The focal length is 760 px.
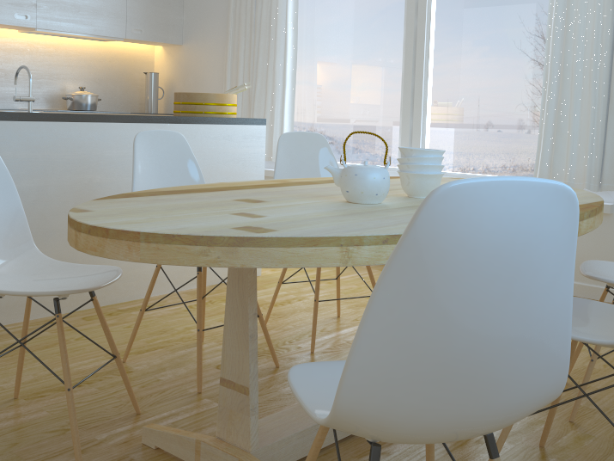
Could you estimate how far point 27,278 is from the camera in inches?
91.8

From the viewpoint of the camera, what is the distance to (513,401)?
130 cm

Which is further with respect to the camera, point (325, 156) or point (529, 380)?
point (325, 156)

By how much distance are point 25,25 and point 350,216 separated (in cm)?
426

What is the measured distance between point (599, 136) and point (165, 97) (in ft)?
12.7

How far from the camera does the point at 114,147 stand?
3706mm

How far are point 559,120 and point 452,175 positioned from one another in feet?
2.87

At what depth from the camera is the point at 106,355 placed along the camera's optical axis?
3.05 meters

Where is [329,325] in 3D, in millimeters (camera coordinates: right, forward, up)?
(103, 3626, -441)

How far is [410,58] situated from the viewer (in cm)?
508

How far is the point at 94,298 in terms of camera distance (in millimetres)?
2368

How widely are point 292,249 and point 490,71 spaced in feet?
11.6

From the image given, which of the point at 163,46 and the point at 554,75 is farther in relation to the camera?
the point at 163,46

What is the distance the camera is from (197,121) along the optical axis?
13.4 feet

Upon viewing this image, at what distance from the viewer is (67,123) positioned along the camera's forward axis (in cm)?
348

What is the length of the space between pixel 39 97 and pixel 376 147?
2.72 m

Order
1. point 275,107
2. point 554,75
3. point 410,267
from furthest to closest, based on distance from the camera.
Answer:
point 275,107, point 554,75, point 410,267

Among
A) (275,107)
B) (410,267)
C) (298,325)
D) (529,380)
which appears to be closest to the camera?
(410,267)

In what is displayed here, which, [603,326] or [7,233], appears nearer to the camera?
[603,326]

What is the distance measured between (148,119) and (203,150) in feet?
1.38

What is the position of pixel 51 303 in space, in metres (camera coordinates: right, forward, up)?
(-1.20, 3.56, -0.34)

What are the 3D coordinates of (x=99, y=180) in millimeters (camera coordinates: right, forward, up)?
(-1014, 3663, 244)

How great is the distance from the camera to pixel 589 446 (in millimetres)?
2427
